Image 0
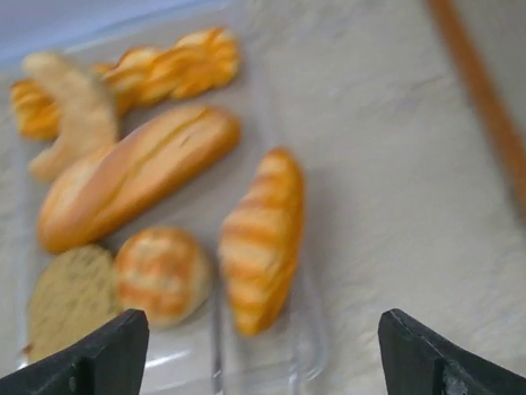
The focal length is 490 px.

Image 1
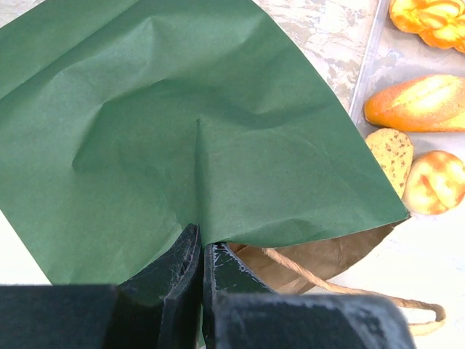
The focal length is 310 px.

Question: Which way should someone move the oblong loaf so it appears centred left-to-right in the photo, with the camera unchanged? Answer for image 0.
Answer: right

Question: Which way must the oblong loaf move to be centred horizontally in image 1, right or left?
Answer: left

